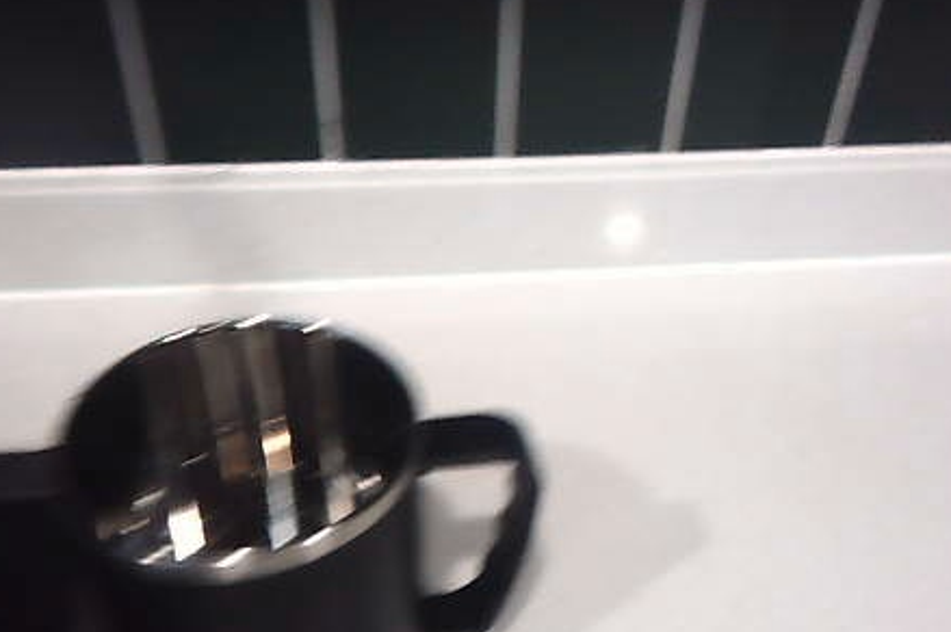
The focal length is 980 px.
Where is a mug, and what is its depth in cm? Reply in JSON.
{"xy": [245, 457], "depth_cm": 28.1}
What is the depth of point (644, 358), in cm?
43.8
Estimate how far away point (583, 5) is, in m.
0.411
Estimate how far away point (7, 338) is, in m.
0.433
